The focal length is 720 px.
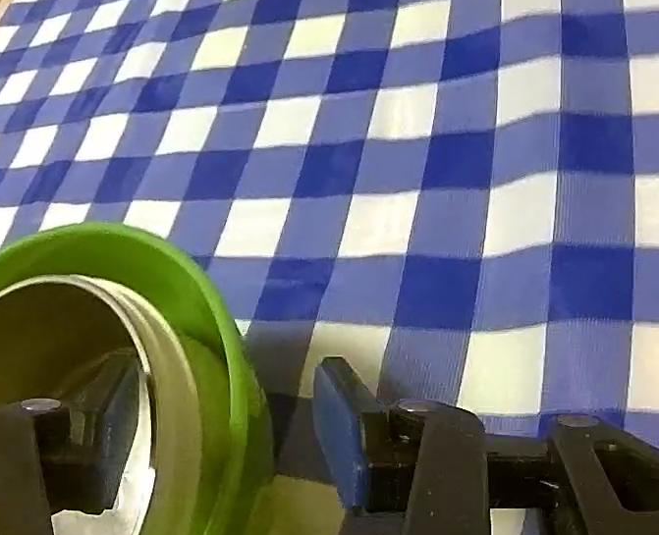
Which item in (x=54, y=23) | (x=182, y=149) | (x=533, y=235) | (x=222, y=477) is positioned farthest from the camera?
(x=54, y=23)

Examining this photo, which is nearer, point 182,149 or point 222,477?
point 222,477

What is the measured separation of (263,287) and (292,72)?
11.7 centimetres

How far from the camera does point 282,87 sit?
0.335 m

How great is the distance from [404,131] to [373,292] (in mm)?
73

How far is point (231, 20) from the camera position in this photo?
380 millimetres

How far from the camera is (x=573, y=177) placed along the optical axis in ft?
0.799

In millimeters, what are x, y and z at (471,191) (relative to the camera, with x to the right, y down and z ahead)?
(52, -27, 261)

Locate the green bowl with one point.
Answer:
(71,266)

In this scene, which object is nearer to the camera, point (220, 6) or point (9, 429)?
point (9, 429)

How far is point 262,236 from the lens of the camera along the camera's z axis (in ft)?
0.955

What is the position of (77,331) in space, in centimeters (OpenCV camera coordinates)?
(-6.7, 1.8, 18.9)

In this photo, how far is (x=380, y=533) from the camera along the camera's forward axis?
0.208m

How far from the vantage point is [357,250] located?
0.882 feet

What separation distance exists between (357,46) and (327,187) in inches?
3.19

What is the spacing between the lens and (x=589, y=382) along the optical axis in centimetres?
20.6

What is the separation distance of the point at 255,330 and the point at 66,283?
0.338 ft

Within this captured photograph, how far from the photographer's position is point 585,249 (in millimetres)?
228
